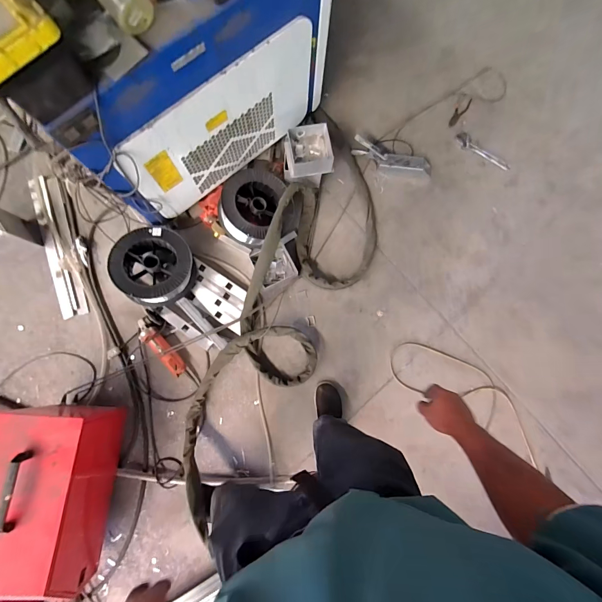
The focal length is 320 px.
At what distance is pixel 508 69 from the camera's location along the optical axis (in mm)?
1518

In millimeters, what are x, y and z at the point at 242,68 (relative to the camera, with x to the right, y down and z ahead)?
(-172, -680, 934)

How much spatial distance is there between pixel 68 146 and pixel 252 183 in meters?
0.620

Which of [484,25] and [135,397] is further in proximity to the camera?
[484,25]

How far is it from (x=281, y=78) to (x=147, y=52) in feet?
1.643

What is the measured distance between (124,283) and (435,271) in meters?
1.278

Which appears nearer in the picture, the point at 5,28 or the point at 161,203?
the point at 5,28

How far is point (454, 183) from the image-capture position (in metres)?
1.446

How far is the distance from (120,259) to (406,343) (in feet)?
3.902

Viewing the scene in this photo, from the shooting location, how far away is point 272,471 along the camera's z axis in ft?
4.083

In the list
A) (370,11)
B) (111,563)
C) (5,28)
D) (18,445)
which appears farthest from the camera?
(370,11)

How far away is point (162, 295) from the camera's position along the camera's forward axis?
1.284 meters

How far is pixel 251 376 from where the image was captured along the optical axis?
129.0 cm

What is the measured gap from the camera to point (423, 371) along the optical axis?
134.0cm

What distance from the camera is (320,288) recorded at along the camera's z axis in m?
1.320

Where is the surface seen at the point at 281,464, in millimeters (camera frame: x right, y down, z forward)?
(-78, 642, 1253)

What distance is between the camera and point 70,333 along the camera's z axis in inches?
51.34

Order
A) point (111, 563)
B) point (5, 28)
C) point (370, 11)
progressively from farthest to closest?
1. point (370, 11)
2. point (111, 563)
3. point (5, 28)

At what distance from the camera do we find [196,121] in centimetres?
97.7

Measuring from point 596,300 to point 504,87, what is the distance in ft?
3.508

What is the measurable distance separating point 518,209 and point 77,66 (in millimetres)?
1604

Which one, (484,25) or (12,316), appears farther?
(484,25)

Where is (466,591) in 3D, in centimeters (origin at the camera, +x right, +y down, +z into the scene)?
(10.9, 19.1, 21.1)
